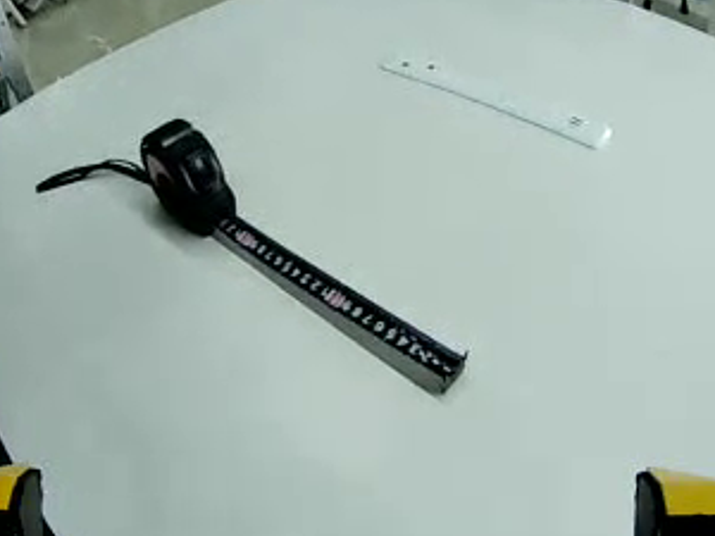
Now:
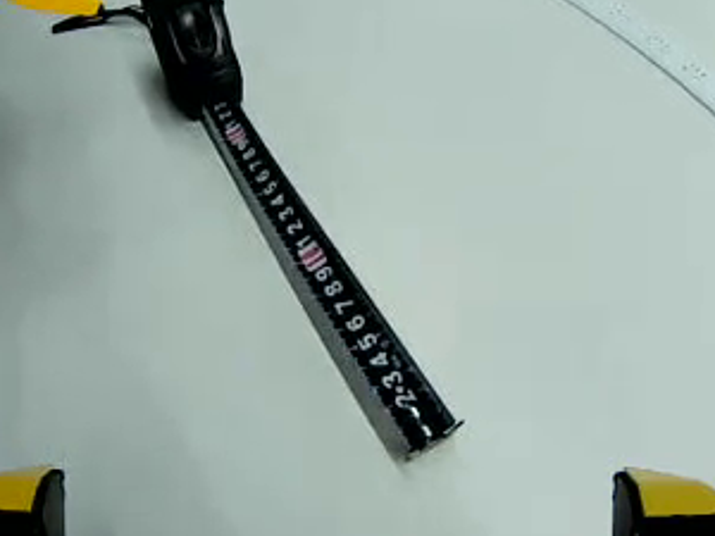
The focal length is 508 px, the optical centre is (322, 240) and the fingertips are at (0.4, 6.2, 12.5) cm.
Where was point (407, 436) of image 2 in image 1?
[439, 375]
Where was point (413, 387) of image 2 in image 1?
[429, 348]
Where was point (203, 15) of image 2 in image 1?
[206, 158]
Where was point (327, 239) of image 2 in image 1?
[340, 283]
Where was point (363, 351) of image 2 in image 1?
[391, 339]
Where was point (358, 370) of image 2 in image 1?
[393, 350]
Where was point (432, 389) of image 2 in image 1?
[441, 345]
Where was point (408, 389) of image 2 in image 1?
[427, 350]
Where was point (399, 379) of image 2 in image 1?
[419, 347]
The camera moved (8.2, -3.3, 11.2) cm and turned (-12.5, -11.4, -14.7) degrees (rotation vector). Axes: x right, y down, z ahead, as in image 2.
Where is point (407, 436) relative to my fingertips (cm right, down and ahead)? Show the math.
Match in image 1: (439, 375)
Lens distortion: small
Without the rotation = (439, 375) rotated by (12.5, 11.4, 14.7) degrees = (518, 305)
Shift in y = 305 - 436 = -131 px
Pixels from centre = 305 - 240 = 65 px
Depth = (focal length * move down - pixels from centre * move ahead) / shift = (508 * (-3.3) - 65 * 11.2) / (-131) = (-1676.4 - 728) / (-131) = -2404.4 / (-131) = 18.4 cm
Right of the camera ≈ 3.3 cm
Down from the camera ≈ 7.6 cm
Offset = (right, down, depth) - fingertips = (3.3, 7.6, 18.4) - (0.4, 6.2, 12.5) = (2.9, 1.4, 5.9) cm
Would closing now pinch that exact spot? no
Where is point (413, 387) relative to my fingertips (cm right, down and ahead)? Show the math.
Match in image 1: (429, 348)
Lens distortion: small
Without the rotation = (429, 348) rotated by (12.5, 11.4, 14.7) degrees = (517, 277)
Shift in y = 277 - 387 = -110 px
Pixels from centre = 277 - 240 = 37 px
Depth = (focal length * move down - pixels from centre * move ahead) / shift = (508 * (-3.3) - 37 * 11.2) / (-110) = (-1676.4 - 414.4) / (-110) = -2090.8 / (-110) = 19.0 cm
Right of the camera ≈ 3.6 cm
Down from the camera ≈ 5.7 cm
Offset = (right, down, depth) - fingertips = (3.6, 5.7, 19.0) - (0.4, 6.2, 12.5) = (3.2, -0.5, 6.5) cm
Would closing now pinch that exact spot? no
